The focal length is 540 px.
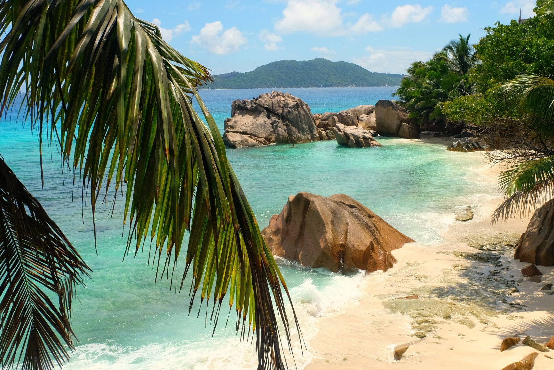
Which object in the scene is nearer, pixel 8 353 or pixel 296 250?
pixel 8 353

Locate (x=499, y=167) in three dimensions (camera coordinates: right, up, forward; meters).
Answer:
(11.27, 0.91, 26.90)

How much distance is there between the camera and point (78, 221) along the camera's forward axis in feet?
63.9

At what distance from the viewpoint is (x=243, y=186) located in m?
26.6

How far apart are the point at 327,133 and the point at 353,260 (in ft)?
126

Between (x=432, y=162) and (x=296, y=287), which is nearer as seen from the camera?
(x=296, y=287)

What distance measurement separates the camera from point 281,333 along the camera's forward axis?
28.2 ft

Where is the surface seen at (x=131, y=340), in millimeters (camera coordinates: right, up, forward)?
(-2405, -2584, 9278)

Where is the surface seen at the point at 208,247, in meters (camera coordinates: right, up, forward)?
(-0.31, -0.29, 2.54)

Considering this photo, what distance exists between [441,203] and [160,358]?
1363 centimetres

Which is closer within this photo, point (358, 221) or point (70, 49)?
point (70, 49)

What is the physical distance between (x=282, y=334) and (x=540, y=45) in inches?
343

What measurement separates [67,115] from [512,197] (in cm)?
959

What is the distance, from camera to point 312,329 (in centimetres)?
907

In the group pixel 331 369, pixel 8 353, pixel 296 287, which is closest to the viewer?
pixel 8 353

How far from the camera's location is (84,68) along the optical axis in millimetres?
1999

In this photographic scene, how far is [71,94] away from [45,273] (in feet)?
6.07

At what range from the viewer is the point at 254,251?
236cm

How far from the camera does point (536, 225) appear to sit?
11.7m

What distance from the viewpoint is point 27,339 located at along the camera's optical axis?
147 inches

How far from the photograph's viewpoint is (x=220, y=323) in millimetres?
9555

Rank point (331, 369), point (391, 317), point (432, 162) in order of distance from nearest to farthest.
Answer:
point (331, 369)
point (391, 317)
point (432, 162)

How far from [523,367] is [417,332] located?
205cm
